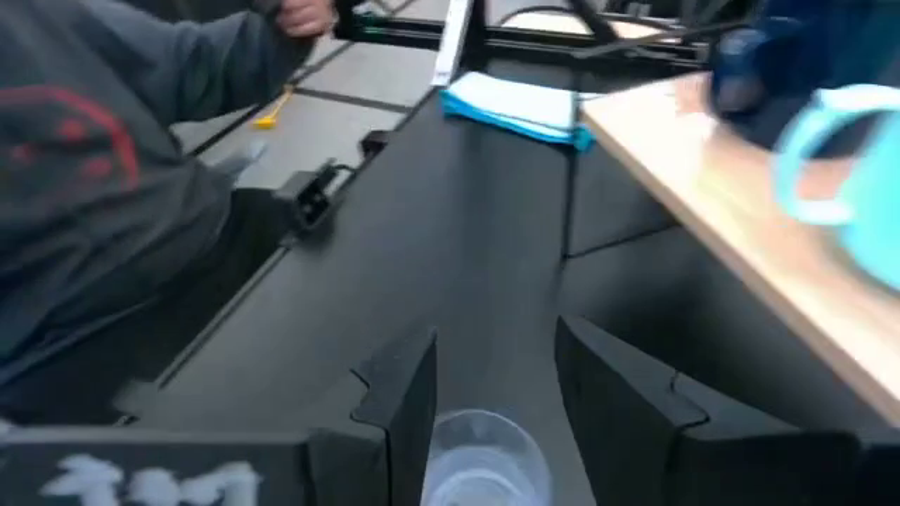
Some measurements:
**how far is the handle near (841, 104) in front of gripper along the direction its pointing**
About 0.076m along the axis.

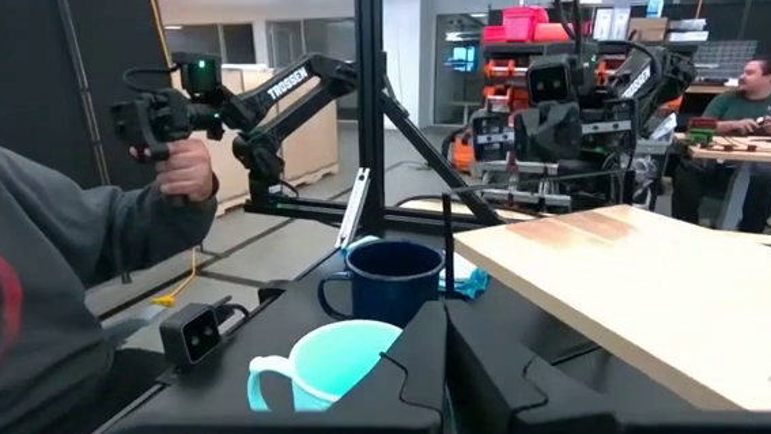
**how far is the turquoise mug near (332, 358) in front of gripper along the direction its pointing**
About 0.170m along the axis.

